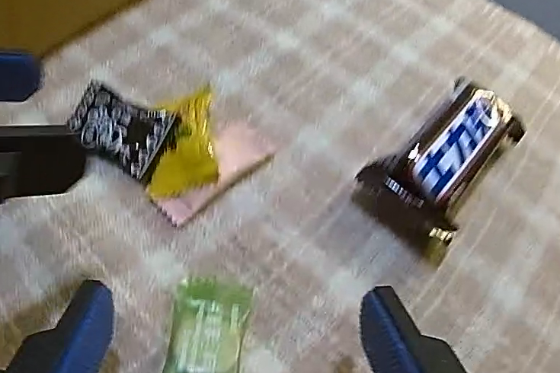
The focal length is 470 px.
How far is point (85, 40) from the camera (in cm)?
23.3
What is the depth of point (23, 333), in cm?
14.3
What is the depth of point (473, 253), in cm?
15.7
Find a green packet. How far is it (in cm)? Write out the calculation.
Position in the image: (206, 350)
Opposite edges: (167, 347), (241, 356)
Size in pixels = sqrt((241 - 167)**2 + (356 - 347)**2) = 75 px
True size ~ 2.3 cm
Distance = focal length * true size / size in pixels = 470 * 2.3 / 75 = 14.4 cm
